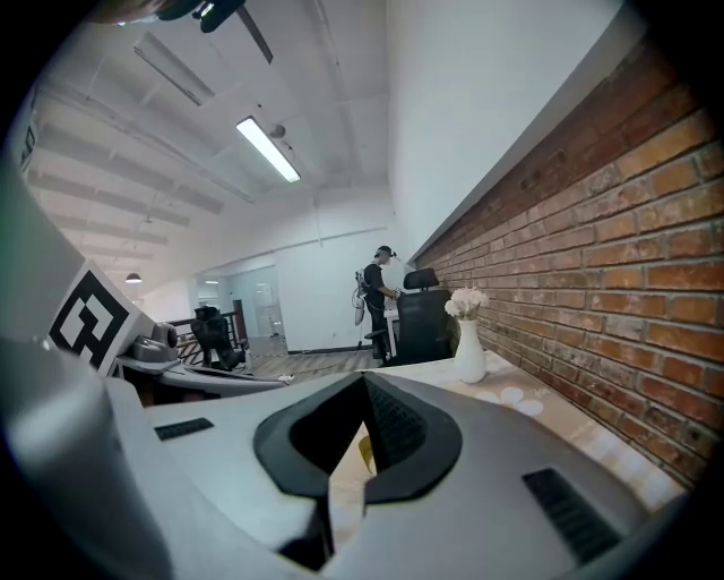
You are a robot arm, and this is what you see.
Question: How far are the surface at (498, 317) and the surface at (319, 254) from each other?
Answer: approx. 2.87 metres

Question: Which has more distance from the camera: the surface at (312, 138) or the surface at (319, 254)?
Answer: the surface at (319, 254)

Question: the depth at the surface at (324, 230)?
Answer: approx. 3.03 metres

